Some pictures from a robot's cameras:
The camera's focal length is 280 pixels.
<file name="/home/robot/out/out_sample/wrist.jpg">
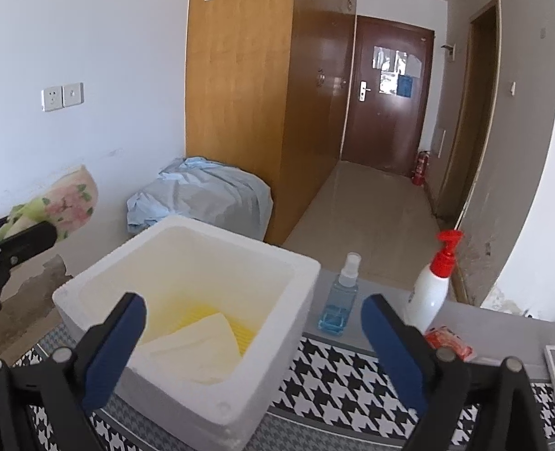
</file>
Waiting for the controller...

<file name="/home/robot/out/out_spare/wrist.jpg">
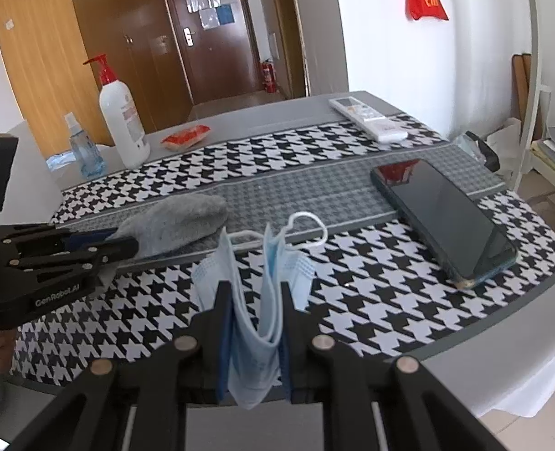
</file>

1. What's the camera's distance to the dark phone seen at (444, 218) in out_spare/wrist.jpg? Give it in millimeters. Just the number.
208
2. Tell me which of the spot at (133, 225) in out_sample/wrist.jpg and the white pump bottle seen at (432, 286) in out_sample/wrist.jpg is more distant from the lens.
spot at (133, 225) in out_sample/wrist.jpg
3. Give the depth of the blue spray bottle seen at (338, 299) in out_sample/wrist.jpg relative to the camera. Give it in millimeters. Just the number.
341
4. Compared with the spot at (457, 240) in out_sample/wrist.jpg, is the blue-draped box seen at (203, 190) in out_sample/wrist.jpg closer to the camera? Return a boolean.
False
